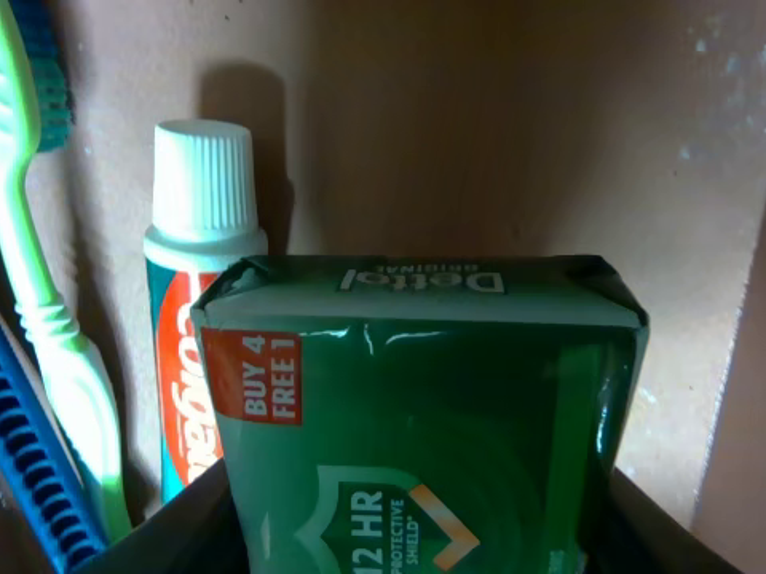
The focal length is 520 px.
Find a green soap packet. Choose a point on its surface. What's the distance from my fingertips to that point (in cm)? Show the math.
Where the fingertips would meet: at (415, 474), depth ≈ 9.5 cm
Green soap packet: at (423, 380), depth ≈ 5.8 cm
Forward = object depth - fingertip depth = 5.8 - 9.5 = -3.7 cm
Right of the fingertips ≈ 0.1 cm
Down from the fingertips ≈ -2.4 cm
Total distance = √(forward² + right² + down²) = √((-3.7)² + 0.1² + (-2.4)²) = 4.4 cm
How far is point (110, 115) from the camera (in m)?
0.10
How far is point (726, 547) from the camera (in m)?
0.13
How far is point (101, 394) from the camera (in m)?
0.11
